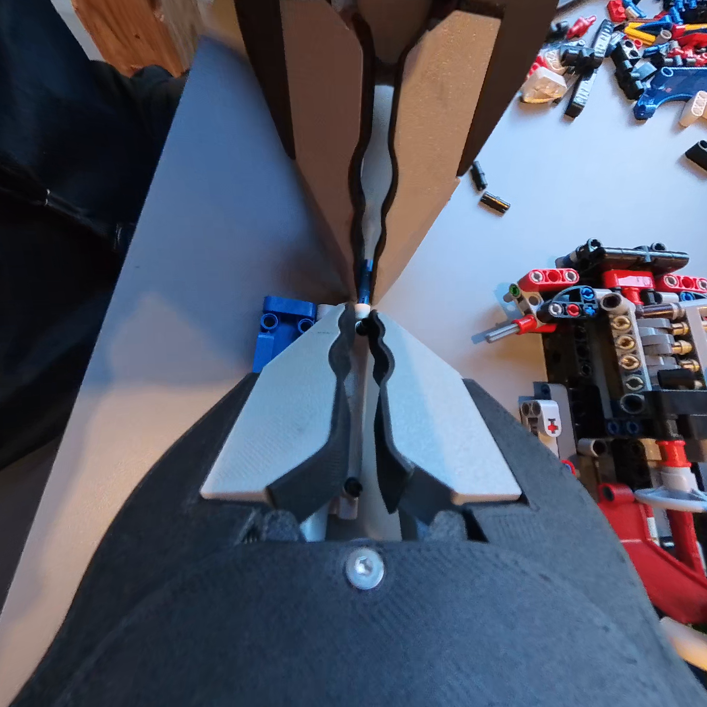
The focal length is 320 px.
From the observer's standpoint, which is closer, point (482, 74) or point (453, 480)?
point (453, 480)

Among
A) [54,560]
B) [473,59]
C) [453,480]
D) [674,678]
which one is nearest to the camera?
[674,678]

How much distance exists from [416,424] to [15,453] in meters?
0.226

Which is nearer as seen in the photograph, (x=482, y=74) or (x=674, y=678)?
(x=674, y=678)

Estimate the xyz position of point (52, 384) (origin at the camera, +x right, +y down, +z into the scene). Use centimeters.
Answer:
(-15.3, 1.6, 17.2)

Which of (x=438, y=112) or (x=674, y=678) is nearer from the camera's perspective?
(x=674, y=678)

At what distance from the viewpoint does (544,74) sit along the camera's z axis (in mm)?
180

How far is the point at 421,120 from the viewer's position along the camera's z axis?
10.2 centimetres

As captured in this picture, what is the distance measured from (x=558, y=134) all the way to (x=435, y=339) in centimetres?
15.8

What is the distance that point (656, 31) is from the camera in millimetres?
211

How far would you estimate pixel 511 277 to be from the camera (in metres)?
0.168

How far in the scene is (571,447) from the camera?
13.7 centimetres

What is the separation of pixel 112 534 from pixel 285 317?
0.336ft

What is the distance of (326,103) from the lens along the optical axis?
104 mm

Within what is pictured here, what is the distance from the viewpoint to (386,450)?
7.6cm

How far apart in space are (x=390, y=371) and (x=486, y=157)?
0.163m

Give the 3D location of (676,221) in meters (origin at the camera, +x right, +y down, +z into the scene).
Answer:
(0.191, -0.078, 0.182)

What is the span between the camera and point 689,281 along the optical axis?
0.142 m

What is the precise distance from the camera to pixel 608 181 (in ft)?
0.611

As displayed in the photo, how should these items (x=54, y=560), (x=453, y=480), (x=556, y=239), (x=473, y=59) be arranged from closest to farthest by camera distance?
1. (x=453, y=480)
2. (x=473, y=59)
3. (x=54, y=560)
4. (x=556, y=239)

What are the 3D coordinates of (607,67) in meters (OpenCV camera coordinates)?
(0.171, -0.192, 0.207)

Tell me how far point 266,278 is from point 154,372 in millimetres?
65

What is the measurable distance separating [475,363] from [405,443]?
0.096 meters
